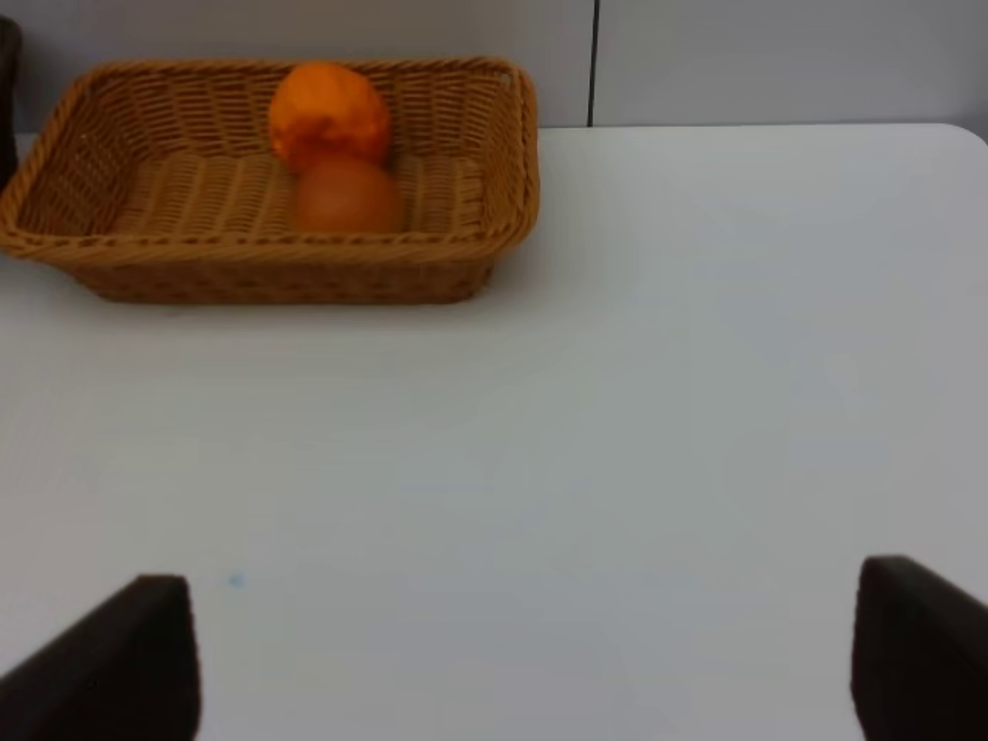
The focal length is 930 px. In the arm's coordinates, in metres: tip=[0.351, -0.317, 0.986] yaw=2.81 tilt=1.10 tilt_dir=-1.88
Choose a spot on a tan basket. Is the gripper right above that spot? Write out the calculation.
Tan basket: pixel (233, 277)
Where the gripper would land: below the image
Gap right in the image ≈ -0.157 m
Gap up in the image ≈ 0.327 m
Image right, in the arm's axes = (cos(yaw), sin(yaw)) = (cos(2.81), sin(2.81)) = (-0.946, 0.326)
Image up, in the arm's axes = (-sin(yaw), cos(yaw)) = (-0.326, -0.946)
Move = gap right × image right + gap up × image up = -0.157 × (-0.946, 0.326) + 0.327 × (-0.326, -0.946) = (0.042, -0.361) m
New position = tip + move = (0.351, -0.317) + (0.042, -0.361) = (0.393, -0.678) m
Distance to move = √(0.042² + (-0.361)²) = 0.363 m
Lined up (within 0.02 m)? 0.363 ≥ 0.02, so no
